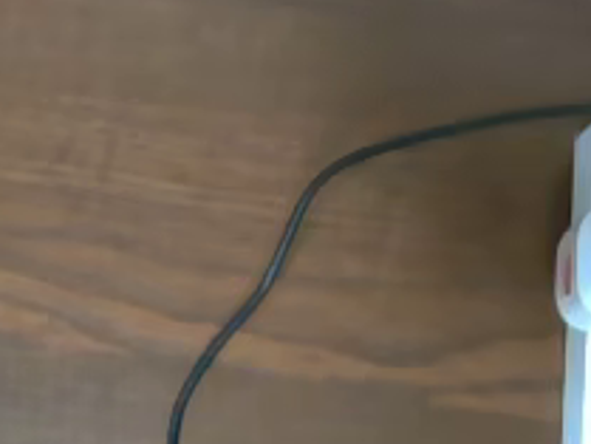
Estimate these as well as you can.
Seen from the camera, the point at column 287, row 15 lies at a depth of 19.3in.
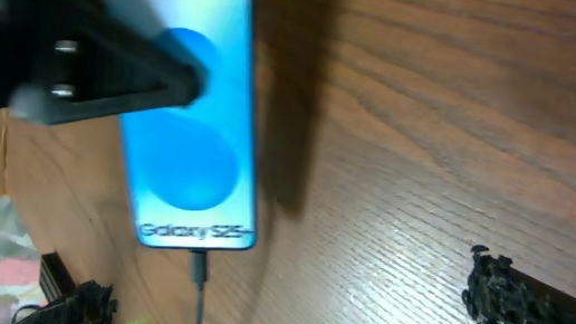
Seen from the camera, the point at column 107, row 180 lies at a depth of 17.0in.
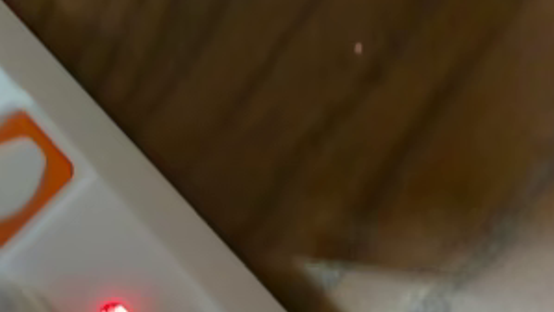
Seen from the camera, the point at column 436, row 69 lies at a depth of 4.0in.
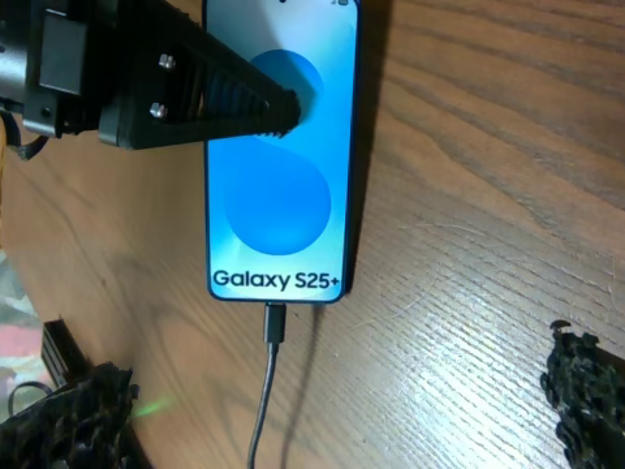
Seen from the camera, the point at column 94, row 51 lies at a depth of 6.5in.
